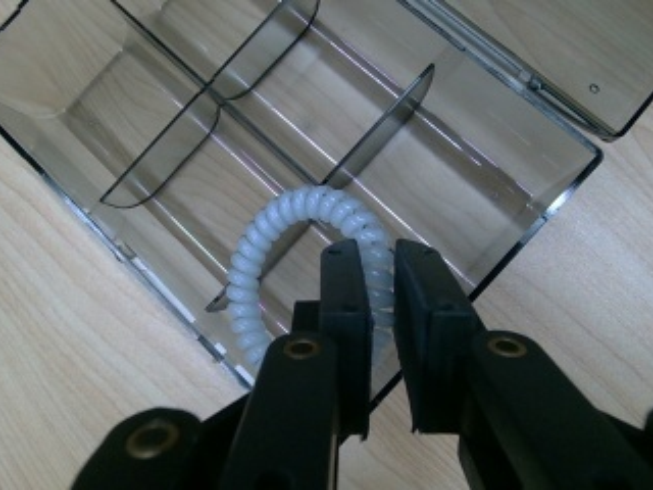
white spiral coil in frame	Yes.
